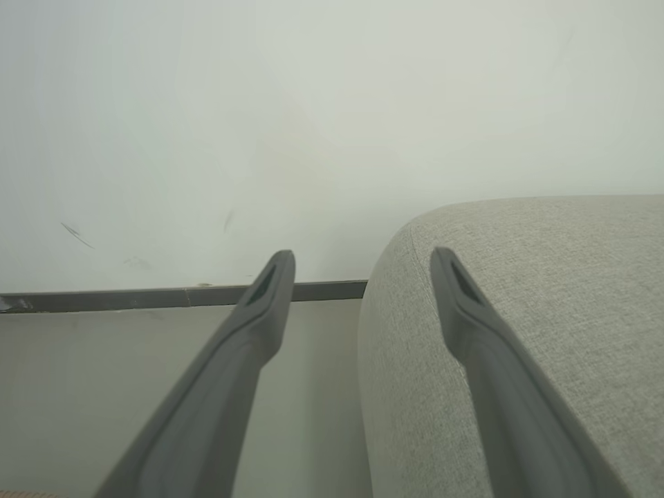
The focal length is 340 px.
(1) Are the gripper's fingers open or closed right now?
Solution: They are open.
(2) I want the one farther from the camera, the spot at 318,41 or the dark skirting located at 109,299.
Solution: the dark skirting located at 109,299
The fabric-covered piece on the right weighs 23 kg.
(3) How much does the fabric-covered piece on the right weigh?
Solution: It weighs 23 kg.
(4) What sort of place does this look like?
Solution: Indoors, beside a plain white wall.
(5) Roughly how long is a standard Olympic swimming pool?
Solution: 50 metres.
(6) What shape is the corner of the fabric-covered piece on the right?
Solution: Its corner is smoothly rounded.
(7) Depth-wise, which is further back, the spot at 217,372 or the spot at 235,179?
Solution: the spot at 235,179
